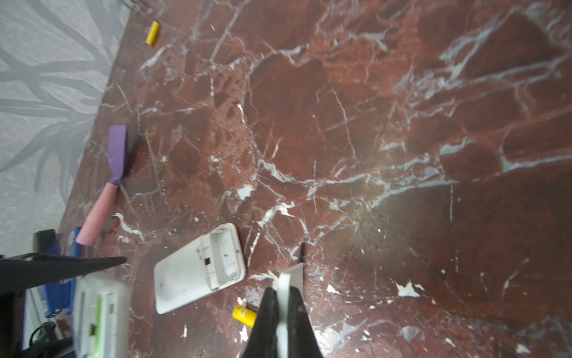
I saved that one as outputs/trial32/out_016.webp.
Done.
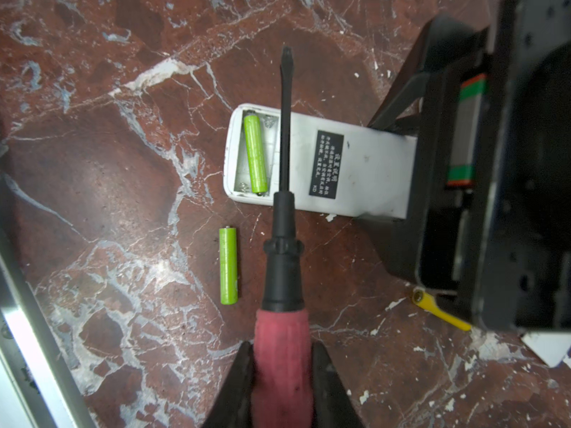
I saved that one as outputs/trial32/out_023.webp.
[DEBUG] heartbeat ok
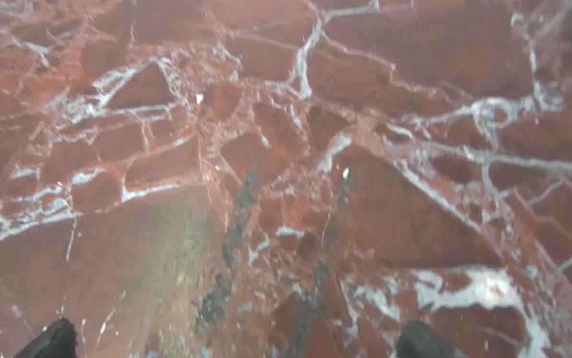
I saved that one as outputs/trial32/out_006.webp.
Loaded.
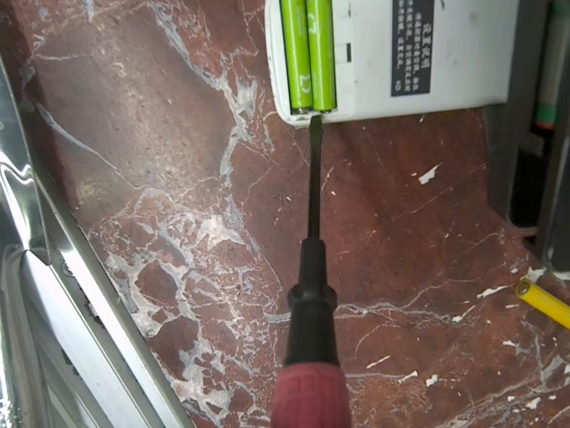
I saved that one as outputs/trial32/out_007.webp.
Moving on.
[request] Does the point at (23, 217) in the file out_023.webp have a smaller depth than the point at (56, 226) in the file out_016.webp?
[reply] yep
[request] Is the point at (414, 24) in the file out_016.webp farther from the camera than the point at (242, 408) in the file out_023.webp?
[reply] yep
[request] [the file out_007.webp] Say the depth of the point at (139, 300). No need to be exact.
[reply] 22 cm
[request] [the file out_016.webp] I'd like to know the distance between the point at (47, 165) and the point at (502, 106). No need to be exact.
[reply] 84 cm
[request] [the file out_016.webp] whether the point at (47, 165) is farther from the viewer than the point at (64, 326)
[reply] yep
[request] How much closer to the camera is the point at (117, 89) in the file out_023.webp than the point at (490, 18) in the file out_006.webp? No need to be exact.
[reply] 13 cm
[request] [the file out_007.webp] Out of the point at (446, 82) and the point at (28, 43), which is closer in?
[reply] the point at (446, 82)
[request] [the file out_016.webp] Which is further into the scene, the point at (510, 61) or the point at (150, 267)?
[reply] the point at (150, 267)
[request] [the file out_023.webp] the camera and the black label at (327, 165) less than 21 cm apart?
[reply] yep
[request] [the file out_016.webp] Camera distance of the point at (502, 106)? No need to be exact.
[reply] 13 cm
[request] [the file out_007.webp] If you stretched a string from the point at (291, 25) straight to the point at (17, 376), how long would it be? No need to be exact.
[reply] 21 cm
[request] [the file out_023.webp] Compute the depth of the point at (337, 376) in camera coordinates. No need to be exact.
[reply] 7 cm
